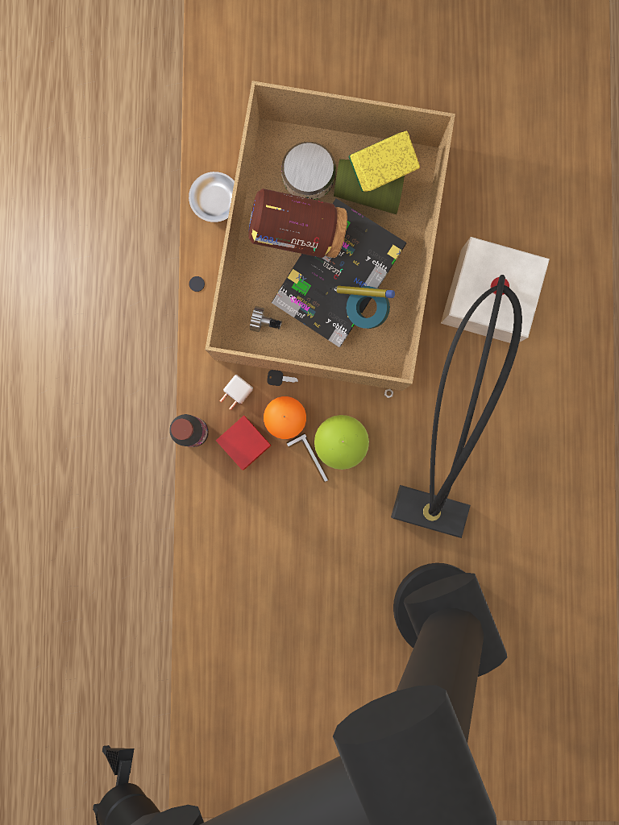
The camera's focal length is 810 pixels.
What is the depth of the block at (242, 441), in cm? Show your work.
Actual size ≈ 6.1 cm
Opposite edges: (230, 428), (257, 458)
Size in the image = √((257 - 230)² + (458 - 428)²) = 40 px
Distance = focal length × actual size / size in the image = 810 × 6.1 / 40 = 123.5 cm
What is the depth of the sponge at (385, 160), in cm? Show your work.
Actual size ≈ 9.1 cm
Opposite edges: (356, 174), (413, 148)
Size in the image = √((413 - 356)² + (174 - 148)²) = 63 px
Distance = focal length × actual size / size in the image = 810 × 9.1 / 63 = 117.0 cm
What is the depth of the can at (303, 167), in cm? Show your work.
Actual size ≈ 8.3 cm
Opposite edges: (282, 163), (334, 175)
Size in the image = √((334 - 282)² + (175 - 163)²) = 53 px
Distance = focal length × actual size / size in the image = 810 × 8.3 / 53 = 126.8 cm
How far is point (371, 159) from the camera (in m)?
1.168
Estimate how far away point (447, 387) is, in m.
1.282
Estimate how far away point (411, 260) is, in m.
1.290
